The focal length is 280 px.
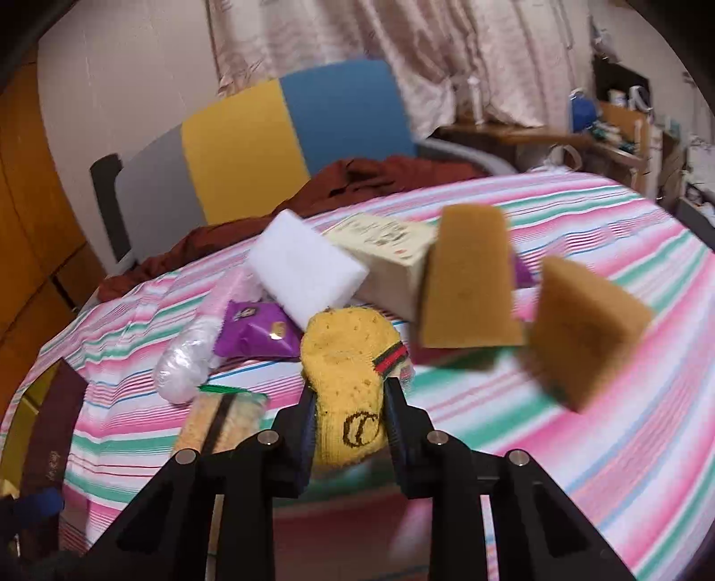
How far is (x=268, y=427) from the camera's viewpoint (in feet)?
0.500

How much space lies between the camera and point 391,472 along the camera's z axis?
0.117m

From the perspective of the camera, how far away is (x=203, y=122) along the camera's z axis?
2.214 ft

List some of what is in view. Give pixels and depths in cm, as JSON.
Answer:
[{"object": "purple snack pack", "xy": [255, 333], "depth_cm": 18.2}, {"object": "yellow sock", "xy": [346, 380], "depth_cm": 10.4}, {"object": "cream carton", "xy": [389, 255], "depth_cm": 17.5}, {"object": "white sponge block", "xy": [309, 268], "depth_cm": 19.0}]

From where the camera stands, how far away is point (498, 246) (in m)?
0.127

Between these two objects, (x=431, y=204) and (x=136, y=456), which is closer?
(x=136, y=456)

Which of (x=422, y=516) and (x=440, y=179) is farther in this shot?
(x=440, y=179)

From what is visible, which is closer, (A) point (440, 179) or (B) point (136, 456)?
(B) point (136, 456)

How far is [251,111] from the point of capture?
682mm

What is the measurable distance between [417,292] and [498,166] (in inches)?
20.25

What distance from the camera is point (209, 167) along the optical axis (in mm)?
739

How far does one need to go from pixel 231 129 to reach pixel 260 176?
0.683 ft

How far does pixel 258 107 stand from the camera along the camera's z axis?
0.681 metres

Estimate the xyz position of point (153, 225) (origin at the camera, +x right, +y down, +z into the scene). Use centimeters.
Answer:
(-74.4, -32.6, 79.9)

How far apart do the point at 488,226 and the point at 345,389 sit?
111 millimetres

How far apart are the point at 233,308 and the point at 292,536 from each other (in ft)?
0.553

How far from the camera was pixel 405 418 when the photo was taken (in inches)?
3.49

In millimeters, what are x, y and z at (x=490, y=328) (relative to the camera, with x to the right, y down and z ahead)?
(74, 9, 132)
